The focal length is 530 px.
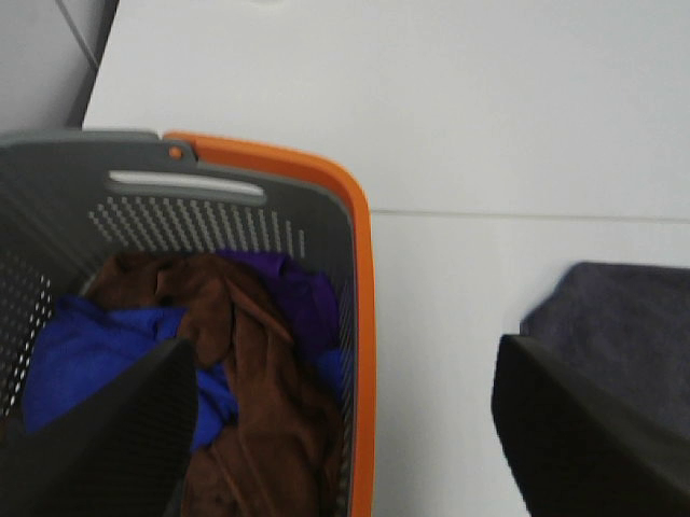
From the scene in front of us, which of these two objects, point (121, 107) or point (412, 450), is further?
point (121, 107)

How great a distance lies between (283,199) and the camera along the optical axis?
0.377m

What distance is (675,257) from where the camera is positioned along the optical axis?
1.746 feet

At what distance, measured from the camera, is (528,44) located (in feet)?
2.163

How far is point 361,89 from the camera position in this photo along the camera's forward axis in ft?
2.023

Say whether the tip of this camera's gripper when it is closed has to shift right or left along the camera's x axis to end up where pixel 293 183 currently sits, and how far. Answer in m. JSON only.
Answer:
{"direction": "left", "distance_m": 0.032}

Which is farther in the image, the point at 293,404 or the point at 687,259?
the point at 687,259

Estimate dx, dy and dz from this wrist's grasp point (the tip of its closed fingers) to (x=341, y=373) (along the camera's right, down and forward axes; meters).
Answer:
(-0.001, 0.077, 0.296)

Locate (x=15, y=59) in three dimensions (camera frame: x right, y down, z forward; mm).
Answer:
(-310, -166, 508)

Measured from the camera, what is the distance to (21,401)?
40.5 cm

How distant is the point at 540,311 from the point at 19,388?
17.33 inches

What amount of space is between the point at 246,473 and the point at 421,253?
0.851ft

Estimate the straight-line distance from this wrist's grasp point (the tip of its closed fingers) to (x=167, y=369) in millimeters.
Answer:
39

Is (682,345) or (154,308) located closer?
(154,308)

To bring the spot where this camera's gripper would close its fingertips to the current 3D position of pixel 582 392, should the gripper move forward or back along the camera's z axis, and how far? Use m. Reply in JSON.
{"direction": "back", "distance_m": 0.029}

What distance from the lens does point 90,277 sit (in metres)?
0.475

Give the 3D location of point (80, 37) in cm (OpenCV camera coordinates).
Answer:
(-29.7, -22.4, 60.9)

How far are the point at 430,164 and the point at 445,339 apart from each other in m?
0.193

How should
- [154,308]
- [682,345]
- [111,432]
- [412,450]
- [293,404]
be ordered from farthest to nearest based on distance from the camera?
[682,345] > [412,450] > [154,308] > [293,404] > [111,432]

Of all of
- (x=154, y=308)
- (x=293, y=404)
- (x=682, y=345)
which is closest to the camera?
(x=293, y=404)

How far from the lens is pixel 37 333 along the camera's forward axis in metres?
0.429

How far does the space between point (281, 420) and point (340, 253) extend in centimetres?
12.3

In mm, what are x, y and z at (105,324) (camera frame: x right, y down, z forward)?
(-179, 68, 403)

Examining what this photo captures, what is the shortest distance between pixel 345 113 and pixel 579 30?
12.82 inches

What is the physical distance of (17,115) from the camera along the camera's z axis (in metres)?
0.522

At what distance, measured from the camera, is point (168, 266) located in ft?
1.404

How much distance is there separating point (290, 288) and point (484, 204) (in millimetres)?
227
